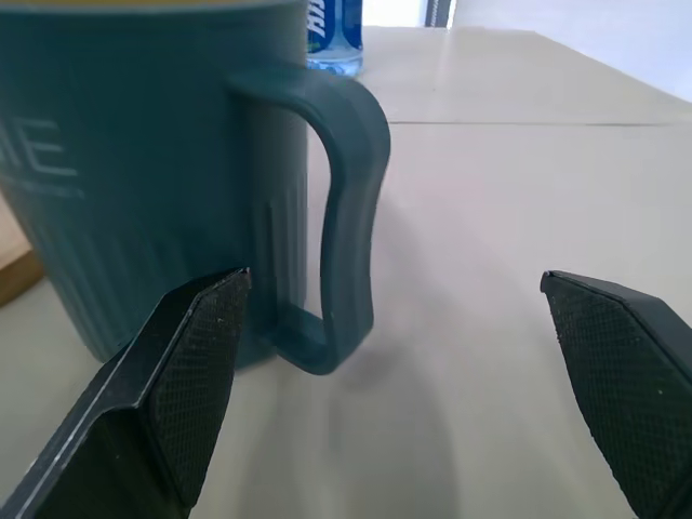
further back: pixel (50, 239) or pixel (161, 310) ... Pixel (50, 239).
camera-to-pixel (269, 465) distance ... 11.3 cm.
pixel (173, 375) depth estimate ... 6.2 cm.
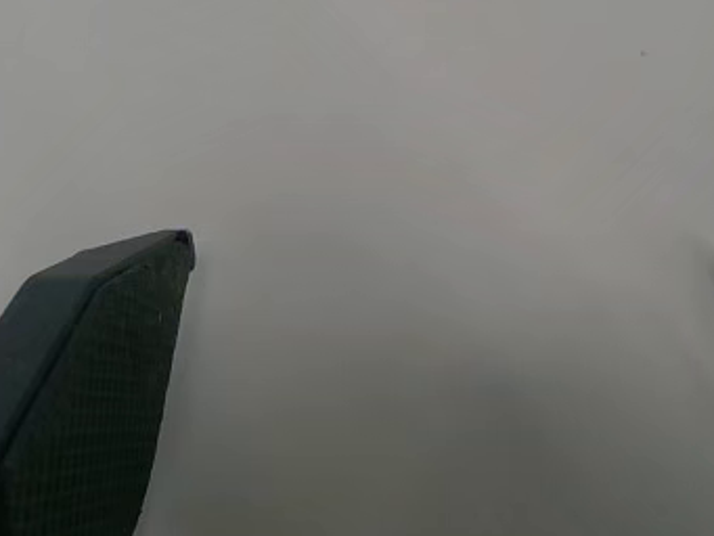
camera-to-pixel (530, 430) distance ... 10.1 cm.
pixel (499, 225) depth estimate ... 11.8 cm.
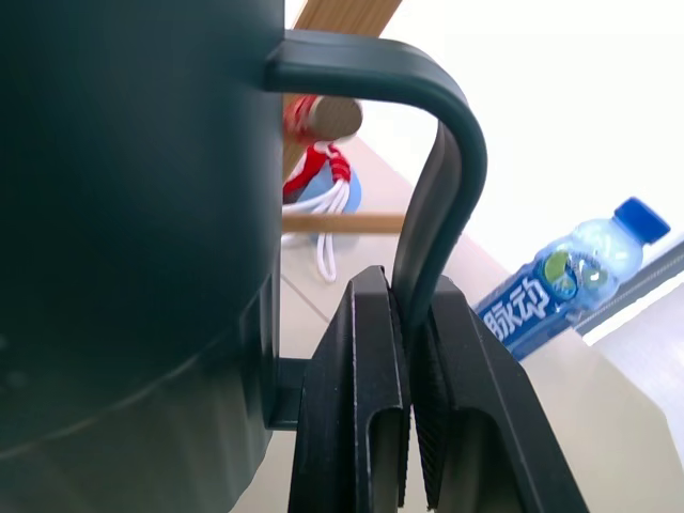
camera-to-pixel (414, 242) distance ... 7.0 cm.
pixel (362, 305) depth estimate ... 7.3 cm.
